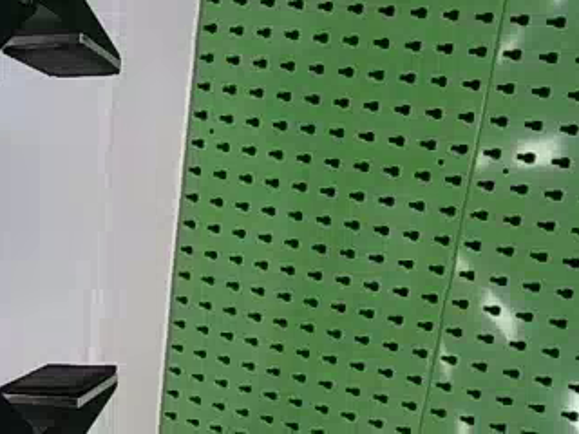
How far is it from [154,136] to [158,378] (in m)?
0.477

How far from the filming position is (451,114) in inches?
23.84

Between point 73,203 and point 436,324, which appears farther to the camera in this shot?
point 436,324

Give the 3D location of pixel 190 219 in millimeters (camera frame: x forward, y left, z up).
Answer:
(742, 183, -5)

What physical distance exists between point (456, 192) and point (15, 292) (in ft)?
1.997

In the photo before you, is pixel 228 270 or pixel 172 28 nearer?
pixel 172 28

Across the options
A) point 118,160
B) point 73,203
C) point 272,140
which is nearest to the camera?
point 73,203

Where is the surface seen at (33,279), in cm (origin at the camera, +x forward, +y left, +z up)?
(46.1, 29.4, -7.2)

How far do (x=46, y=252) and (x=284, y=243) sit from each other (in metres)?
0.360

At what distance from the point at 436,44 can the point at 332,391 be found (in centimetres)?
61.8

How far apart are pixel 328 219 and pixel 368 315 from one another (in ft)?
0.598

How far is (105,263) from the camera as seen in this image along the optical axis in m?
0.576

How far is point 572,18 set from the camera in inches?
21.59

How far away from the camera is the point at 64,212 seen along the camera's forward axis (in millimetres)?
489

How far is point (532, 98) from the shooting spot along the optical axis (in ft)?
1.879

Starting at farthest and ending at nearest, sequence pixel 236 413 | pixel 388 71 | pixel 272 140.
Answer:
pixel 236 413, pixel 272 140, pixel 388 71

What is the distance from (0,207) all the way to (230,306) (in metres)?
0.416

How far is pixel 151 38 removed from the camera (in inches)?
23.41

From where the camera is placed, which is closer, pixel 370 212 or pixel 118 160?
pixel 118 160

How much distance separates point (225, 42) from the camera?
689 mm

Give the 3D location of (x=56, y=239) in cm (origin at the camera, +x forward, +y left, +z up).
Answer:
(48.5, 28.1, -2.8)

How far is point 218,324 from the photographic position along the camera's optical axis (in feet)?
2.459

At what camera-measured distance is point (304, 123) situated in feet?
2.192
